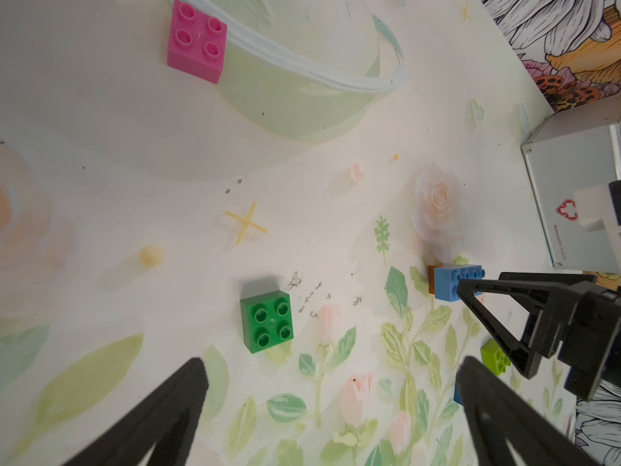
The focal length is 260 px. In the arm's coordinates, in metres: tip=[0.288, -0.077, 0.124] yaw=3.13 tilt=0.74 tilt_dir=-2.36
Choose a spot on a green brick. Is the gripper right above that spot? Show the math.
Green brick: pixel (268, 321)
Going straight down, the gripper lands at: (257, 308)
Error right in the image ≈ 0.008 m
Error up in the image ≈ -0.010 m
Image right, in the arm's axes = (cos(yaw), sin(yaw)) = (cos(3.13), sin(3.13)) = (-1.000, 0.012)
Image up, in the arm's axes = (-sin(yaw), cos(yaw)) = (-0.012, -1.000)
Move = error right × image right + error up × image up = 0.008 × (-1.000, 0.012) + (-0.010) × (-0.012, -1.000) = (-0.008, 0.010) m
Goal = tip + move = (0.288, -0.077) + (-0.008, 0.010) = (0.280, -0.067) m
Length of the move = √((-0.008)² + 0.010²) = 0.013 m
Lined up (within 0.02 m)? 0.013 < 0.02, so yes
